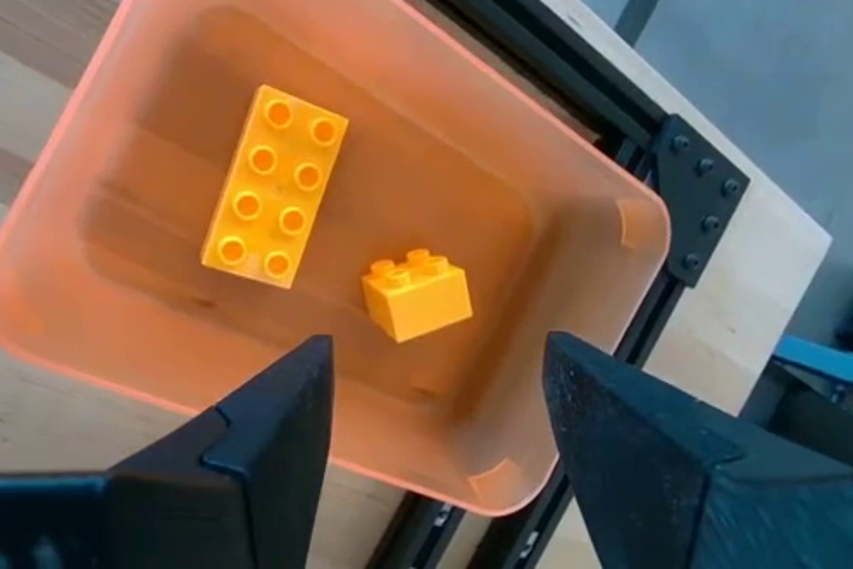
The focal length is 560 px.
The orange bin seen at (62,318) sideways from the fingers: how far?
left: 10.7 centimetres

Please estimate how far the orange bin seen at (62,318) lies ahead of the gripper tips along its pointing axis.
4.9 centimetres

